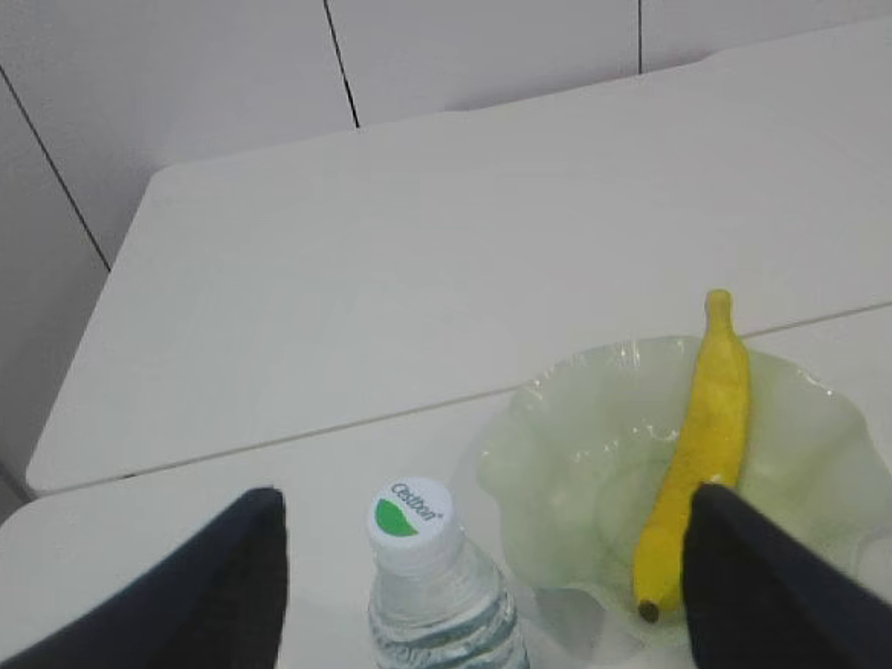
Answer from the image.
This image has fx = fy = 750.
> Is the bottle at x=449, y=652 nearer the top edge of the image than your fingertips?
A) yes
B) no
B
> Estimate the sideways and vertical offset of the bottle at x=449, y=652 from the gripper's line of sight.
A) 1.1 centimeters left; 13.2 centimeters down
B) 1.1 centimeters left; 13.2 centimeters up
A
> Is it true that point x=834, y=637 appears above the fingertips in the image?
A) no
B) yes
A
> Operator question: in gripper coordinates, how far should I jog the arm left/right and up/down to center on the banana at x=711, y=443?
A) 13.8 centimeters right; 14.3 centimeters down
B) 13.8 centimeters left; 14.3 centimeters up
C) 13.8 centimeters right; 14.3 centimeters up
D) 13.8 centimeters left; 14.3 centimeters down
A
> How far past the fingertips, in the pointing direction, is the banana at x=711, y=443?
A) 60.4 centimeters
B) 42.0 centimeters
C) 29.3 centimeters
C
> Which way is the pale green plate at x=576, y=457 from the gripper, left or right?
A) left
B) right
B
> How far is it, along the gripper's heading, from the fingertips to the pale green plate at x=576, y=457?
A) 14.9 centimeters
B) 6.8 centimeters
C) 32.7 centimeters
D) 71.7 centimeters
C
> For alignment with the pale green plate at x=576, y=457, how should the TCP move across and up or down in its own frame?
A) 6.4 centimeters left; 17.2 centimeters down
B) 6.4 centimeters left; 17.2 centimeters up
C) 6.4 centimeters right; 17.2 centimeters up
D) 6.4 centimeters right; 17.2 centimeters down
D
